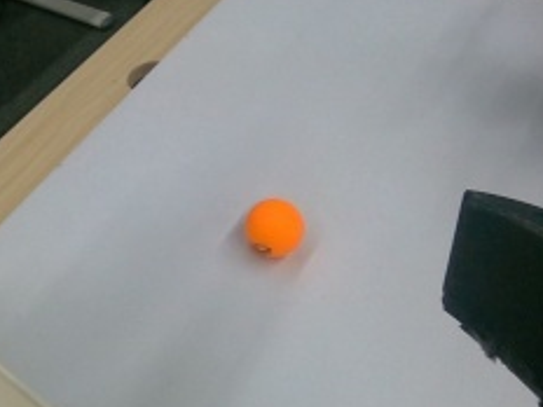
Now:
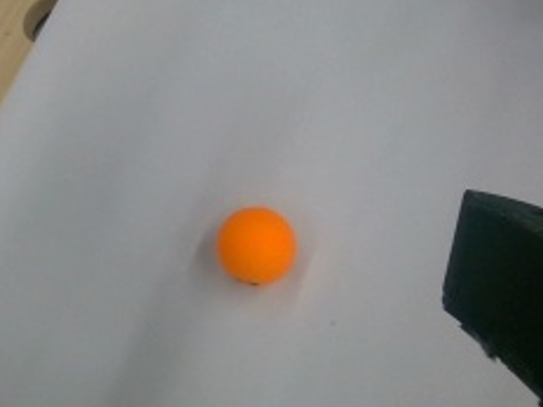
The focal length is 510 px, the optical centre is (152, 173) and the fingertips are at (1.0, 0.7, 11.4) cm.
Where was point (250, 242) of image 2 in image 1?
[268, 220]
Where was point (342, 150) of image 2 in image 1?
[350, 181]
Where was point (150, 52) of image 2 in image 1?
[218, 104]
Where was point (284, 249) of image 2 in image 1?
[295, 228]
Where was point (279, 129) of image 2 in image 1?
[305, 162]
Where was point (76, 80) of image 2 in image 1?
[159, 114]
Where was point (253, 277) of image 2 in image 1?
[268, 243]
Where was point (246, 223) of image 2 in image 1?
[267, 207]
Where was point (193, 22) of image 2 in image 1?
[253, 88]
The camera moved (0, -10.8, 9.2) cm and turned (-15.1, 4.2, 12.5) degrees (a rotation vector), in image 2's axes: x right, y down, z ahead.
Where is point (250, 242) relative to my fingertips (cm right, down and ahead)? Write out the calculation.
Same point in image 1: (268, 220)
Lens distortion: small
Corrected for the turn = (268, 220) rotated by (15.1, -4.2, -12.5) degrees = (224, 63)
Parallax in y = 63 - 242 = -179 px
Pixels from centre = 63 - 173 = -110 px
Depth = (focal length * move down - pixels from centre * move ahead) / parallax = (510 * (-10.8) - (-110) * 9.2) / (-179) = (-5508 - (-1012)) / (-179) = -4496 / (-179) = 25.1 cm
Right of the camera = (x - centre x) * depth / focal length = (250 - 152) * 25.1 / 510 = 4.8 cm
Down from the camera = (y - centre y) * depth / focal length = (242 - 173) * 25.1 / 510 = 3.4 cm
From the fingertips = (right, down, depth) - fingertips = (4.8, 3.4, 25.1) - (1.0, 0.7, 11.4) = (3.8, 2.7, 13.7) cm
If I closed now, would that point be between the fingertips? no
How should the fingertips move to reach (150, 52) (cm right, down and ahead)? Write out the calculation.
Same point in image 1: (218, 104)
Lens distortion: small
Corrected for the turn = (218, 104) rotated by (15.1, -4.2, -12.5) degrees = (151, -49)
Parallax in y = -49 - 52 = -101 px
Pixels from centre = -49 - 173 = -222 px
Depth = (focal length * move down - pixels from centre * move ahead) / parallax = (510 * (-10.8) - (-222) * 9.2) / (-101) = (-5508 - (-2042.4)) / (-101) = -3465.6 / (-101) = 34.3 cm
Right of the camera = (x - centre x) * depth / focal length = (150 - 152) * 34.3 / 510 = -0.1 cm
Down from the camera = (y - centre y) * depth / focal length = (52 - 173) * 34.3 / 510 = -8.1 cm
From the fingertips = (right, down, depth) - fingertips = (-0.1, -8.1, 34.3) - (1.0, 0.7, 11.4) = (-1.1, -8.8, 22.9) cm
If I closed now, would that point be between the fingertips? no
